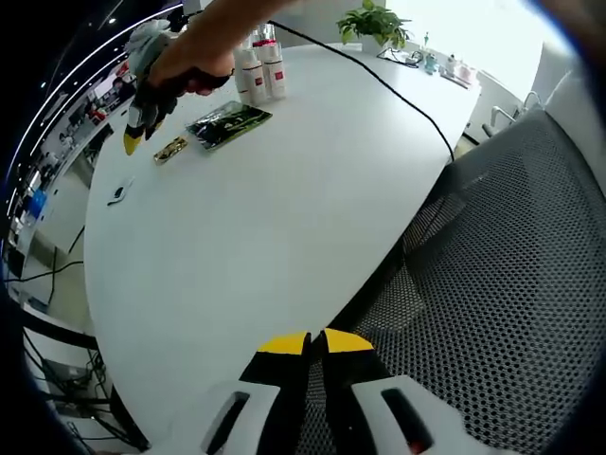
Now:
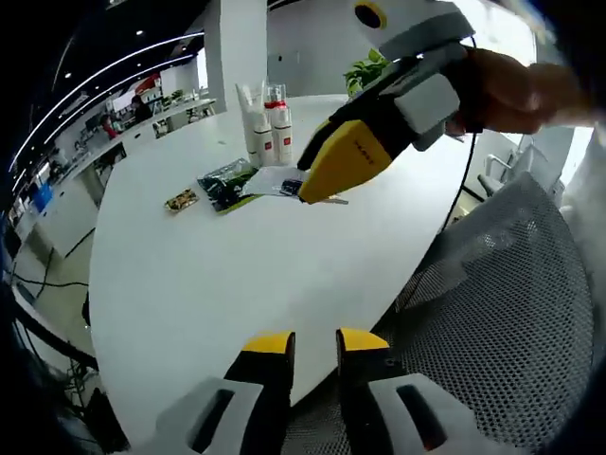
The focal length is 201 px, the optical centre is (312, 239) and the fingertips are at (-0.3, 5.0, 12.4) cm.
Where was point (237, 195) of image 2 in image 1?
[228, 131]
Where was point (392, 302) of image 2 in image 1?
[397, 240]
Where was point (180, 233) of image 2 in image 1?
[170, 179]
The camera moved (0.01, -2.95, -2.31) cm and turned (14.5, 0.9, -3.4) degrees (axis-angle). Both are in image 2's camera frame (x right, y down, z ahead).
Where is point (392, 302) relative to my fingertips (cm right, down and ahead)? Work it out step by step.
Same point in image 1: (397, 240)
Lens distortion: too large to triangulate
Estimated depth ≈ 19.7 cm
Right of the camera ≈ 8.6 cm
Down from the camera ≈ 6.8 cm
From the fingertips = (right, down, depth) − fingertips = (8.6, 6.8, 19.7) − (-0.3, 5.0, 12.4) = (8.9, 1.8, 7.3) cm
Between the fingers? no
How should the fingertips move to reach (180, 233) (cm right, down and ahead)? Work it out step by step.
Same point in image 1: (170, 179)
Lens distortion: too large to triangulate
Estimated depth ≈ 25.5 cm
Right of the camera ≈ -20.0 cm
Down from the camera ≈ -0.9 cm
From the fingertips = (right, down, depth) − fingertips = (-20.0, -0.9, 25.5) − (-0.3, 5.0, 12.4) = (-19.7, -5.9, 13.1) cm
Between the fingers? no
